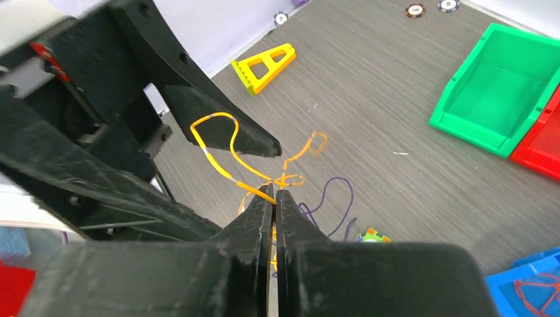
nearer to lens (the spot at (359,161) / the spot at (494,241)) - the spot at (494,241)
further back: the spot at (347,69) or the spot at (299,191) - the spot at (347,69)
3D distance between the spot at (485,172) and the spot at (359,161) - 191mm
